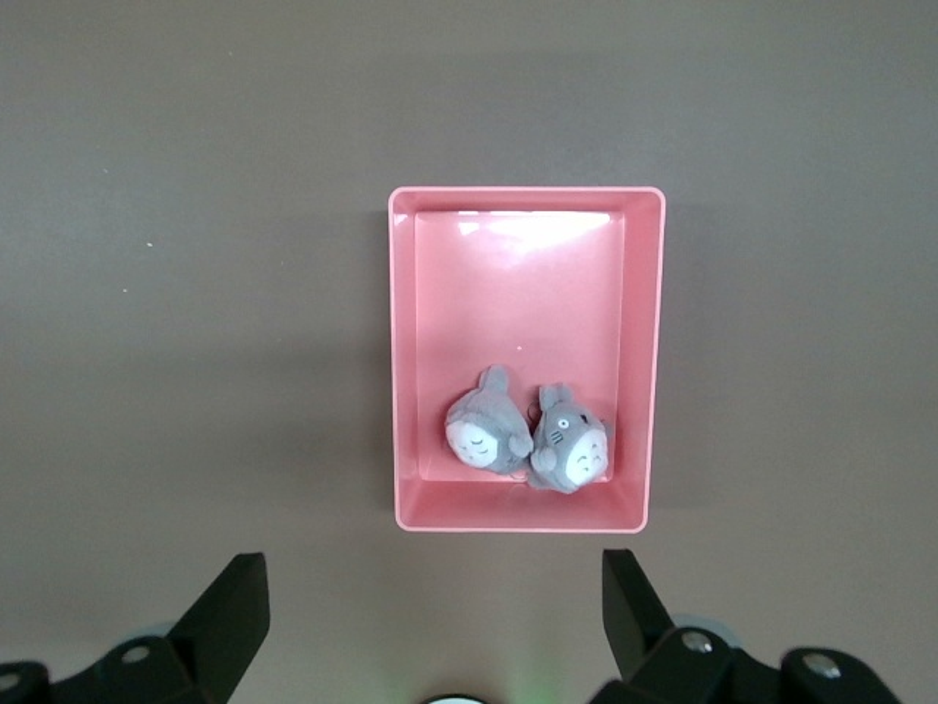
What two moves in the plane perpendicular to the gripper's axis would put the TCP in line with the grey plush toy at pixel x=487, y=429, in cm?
right 2.9, then down 5.8
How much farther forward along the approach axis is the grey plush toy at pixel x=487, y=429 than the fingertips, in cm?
38.4
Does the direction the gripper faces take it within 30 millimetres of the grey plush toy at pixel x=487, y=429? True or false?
false
